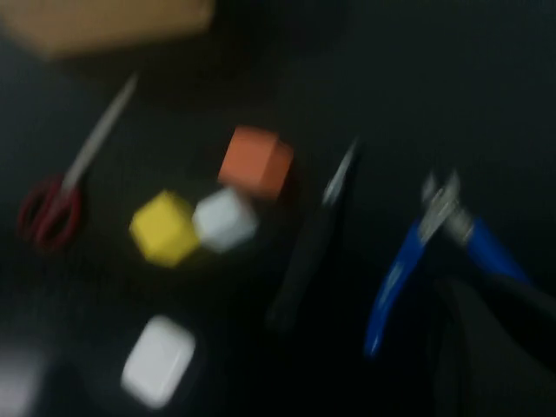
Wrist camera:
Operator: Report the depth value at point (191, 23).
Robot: 465 mm.
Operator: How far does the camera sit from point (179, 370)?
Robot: 377 mm.
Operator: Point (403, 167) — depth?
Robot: 360 mm.
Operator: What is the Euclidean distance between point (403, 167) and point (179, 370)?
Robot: 214 mm.
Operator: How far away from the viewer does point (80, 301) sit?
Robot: 425 mm.
